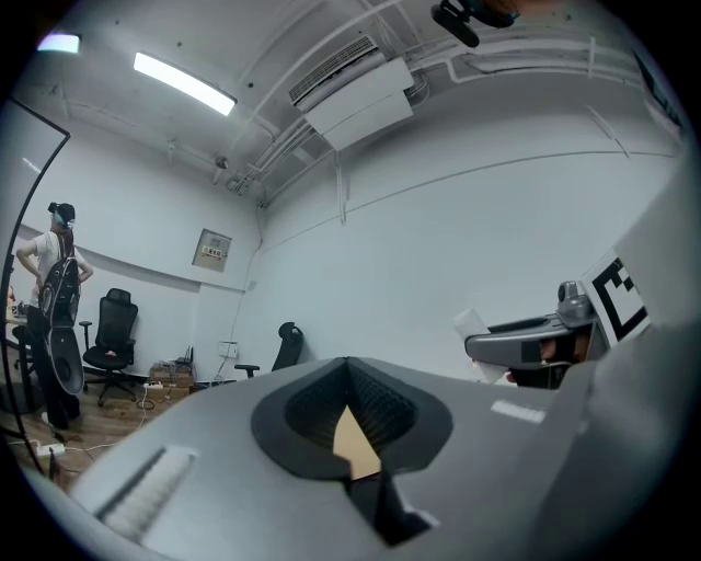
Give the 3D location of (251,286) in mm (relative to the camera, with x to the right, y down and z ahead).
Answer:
(-1552, 143, 2471)

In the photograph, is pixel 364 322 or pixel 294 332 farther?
pixel 294 332

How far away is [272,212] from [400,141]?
2.425 metres

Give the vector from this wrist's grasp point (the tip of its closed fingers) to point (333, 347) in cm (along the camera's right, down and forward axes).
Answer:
(-11.4, 51.2, 115.6)

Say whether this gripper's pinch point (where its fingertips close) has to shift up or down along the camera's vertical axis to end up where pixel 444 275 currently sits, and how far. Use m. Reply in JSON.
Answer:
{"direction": "up", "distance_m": 0.067}

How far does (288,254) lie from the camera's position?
79.52 inches

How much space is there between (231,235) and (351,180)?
2.094 m

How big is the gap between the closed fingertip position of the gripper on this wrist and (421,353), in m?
0.979

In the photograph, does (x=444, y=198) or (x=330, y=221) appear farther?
(x=330, y=221)

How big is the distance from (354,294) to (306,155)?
2.129 metres

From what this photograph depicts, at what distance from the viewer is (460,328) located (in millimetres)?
154

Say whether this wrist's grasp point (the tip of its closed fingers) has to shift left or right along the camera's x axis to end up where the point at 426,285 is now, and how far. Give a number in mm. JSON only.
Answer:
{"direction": "right", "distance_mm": 496}

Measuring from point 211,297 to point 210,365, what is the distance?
1.037 m

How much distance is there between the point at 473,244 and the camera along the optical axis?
858 millimetres

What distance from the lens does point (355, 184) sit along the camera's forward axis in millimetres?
1663

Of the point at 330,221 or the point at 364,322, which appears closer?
the point at 364,322

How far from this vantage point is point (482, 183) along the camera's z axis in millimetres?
880

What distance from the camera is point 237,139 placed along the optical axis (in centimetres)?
146.8

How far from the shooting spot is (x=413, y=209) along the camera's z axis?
3.824 feet

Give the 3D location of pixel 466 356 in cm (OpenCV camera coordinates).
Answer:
(65.1, 43.1, 73.4)

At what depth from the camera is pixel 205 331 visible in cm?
192.8

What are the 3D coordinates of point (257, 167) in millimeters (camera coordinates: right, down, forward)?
(-1325, -1658, 2020)

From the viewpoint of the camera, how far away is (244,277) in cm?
249.9

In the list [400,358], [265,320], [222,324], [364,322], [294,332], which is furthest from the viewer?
[222,324]

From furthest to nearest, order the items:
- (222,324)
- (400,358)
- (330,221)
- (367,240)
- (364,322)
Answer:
(222,324)
(330,221)
(367,240)
(364,322)
(400,358)

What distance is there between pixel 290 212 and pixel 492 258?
247.4 cm

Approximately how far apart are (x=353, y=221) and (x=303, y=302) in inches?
36.47
